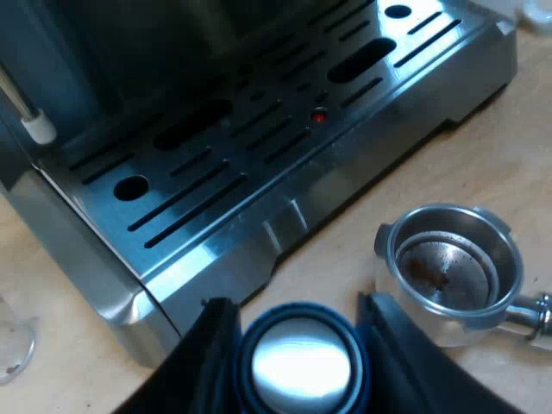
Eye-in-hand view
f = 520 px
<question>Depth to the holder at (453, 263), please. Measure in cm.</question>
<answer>around 25.0 centimetres</answer>
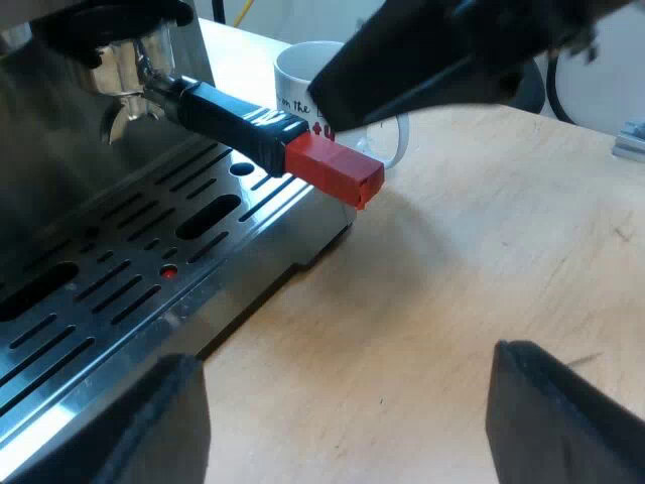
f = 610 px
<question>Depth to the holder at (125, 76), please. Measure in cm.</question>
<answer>around 32.6 centimetres</answer>
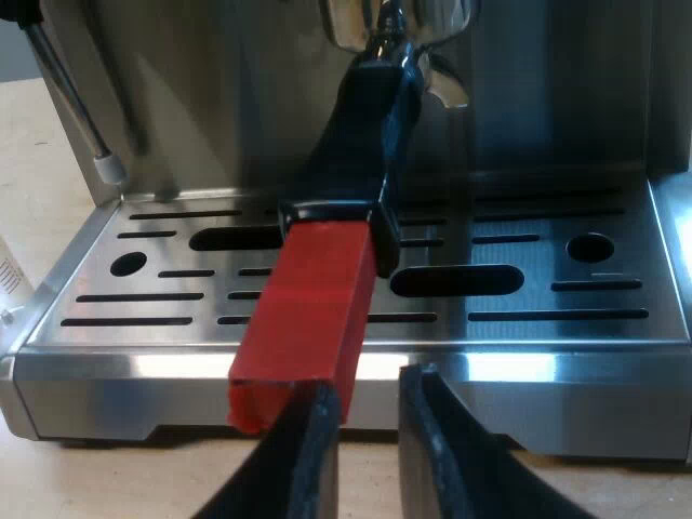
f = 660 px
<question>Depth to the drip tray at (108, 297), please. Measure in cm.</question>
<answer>around 32.0 centimetres</answer>
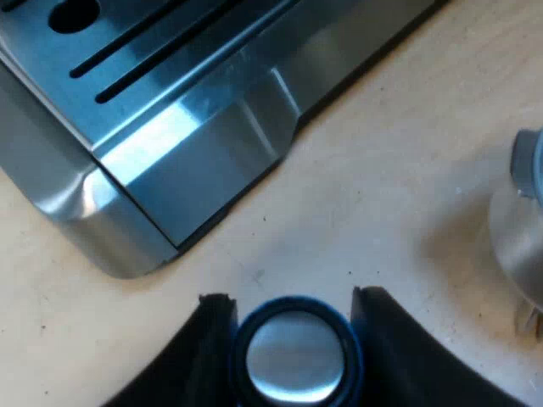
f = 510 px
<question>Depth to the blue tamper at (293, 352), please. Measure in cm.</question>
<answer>around 9.3 centimetres</answer>
